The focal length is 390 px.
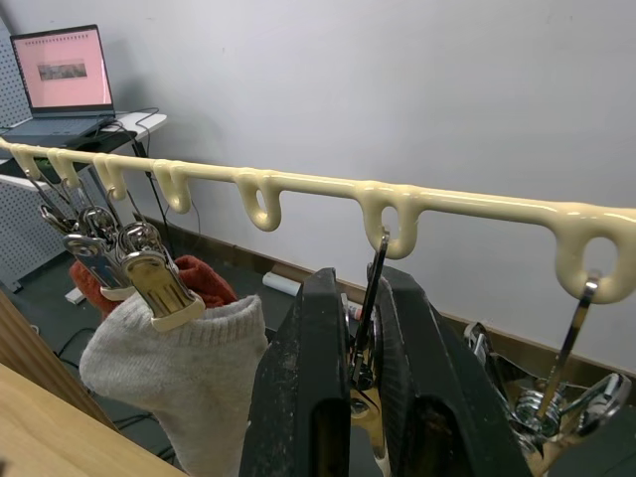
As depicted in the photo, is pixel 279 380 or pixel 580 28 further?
pixel 580 28

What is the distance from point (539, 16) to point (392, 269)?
0.71 metres

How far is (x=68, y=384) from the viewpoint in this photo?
1.626 ft

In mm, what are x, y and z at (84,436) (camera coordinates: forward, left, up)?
(314, 192, -164)

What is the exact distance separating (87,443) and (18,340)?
0.671 feet

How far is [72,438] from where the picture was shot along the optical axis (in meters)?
0.32

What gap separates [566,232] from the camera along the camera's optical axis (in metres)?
0.08

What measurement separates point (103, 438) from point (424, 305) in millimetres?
336

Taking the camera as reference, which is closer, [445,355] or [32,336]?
[445,355]

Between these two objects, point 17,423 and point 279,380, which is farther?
point 17,423

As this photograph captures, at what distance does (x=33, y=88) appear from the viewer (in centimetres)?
121.9

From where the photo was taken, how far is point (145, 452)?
0.29 metres

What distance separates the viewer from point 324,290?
0.08 m

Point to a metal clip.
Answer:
(370,329)

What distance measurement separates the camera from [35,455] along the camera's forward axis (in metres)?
0.31

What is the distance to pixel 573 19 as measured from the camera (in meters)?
0.59

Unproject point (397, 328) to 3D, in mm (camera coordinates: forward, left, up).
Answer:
(73, -15, -17)
